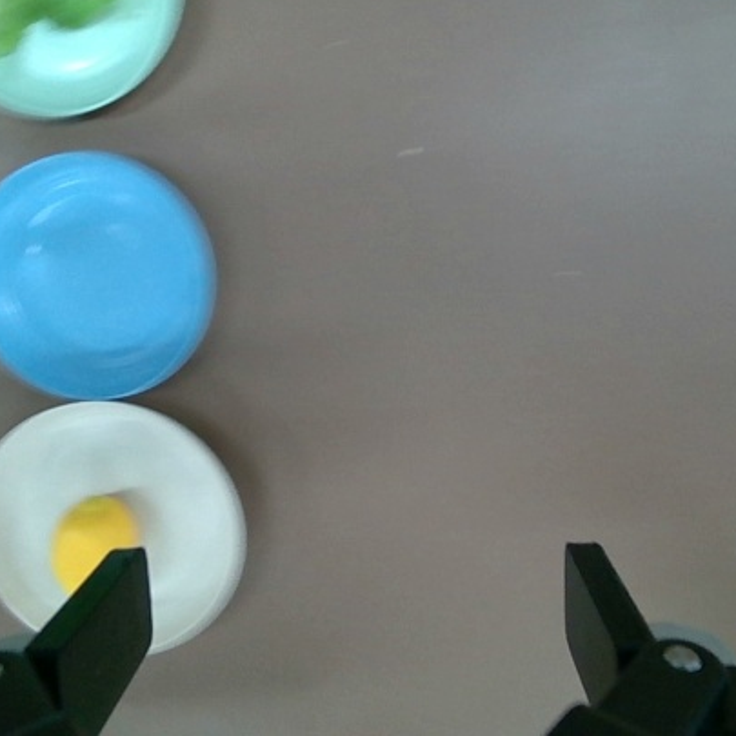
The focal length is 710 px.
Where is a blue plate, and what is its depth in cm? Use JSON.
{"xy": [86, 262], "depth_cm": 56.7}
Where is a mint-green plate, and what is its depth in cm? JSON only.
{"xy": [62, 73], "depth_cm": 54.4}
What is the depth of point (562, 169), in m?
0.554
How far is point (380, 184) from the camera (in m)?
0.561
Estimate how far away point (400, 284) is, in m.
0.572
